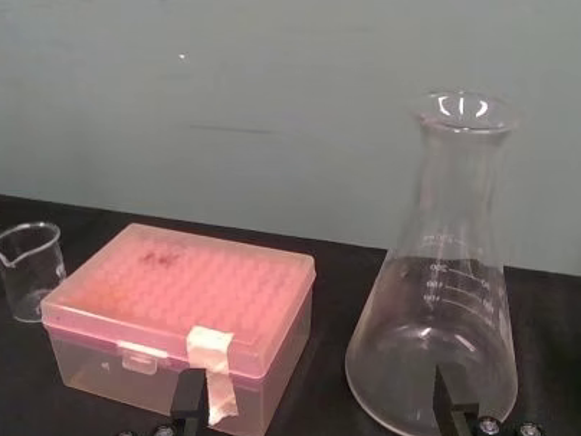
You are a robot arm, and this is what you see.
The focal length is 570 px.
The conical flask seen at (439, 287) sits 0.249 metres from the camera.
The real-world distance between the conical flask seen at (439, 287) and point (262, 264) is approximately 0.097 metres.
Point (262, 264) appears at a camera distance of 0.304 metres.
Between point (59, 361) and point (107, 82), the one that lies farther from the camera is point (107, 82).
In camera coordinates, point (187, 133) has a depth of 0.714 metres.
